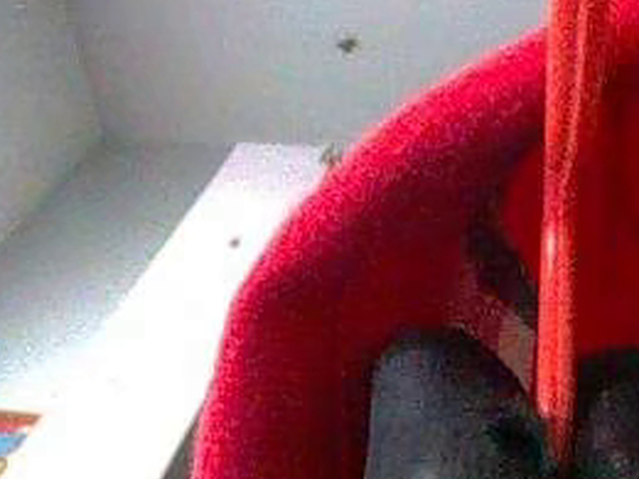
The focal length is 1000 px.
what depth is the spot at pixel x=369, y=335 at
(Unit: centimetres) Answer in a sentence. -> The range from the camera to the spot at pixel x=369, y=335 is 9.4 centimetres.
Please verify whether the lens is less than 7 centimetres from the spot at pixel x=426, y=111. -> no
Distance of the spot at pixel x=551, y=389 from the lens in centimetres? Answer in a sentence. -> The distance from the camera to the spot at pixel x=551, y=389 is 8.0 centimetres.
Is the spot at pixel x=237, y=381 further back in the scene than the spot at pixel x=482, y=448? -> yes
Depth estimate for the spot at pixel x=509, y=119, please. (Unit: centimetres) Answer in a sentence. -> Looking through the camera, the spot at pixel x=509, y=119 is about 9.0 centimetres away.
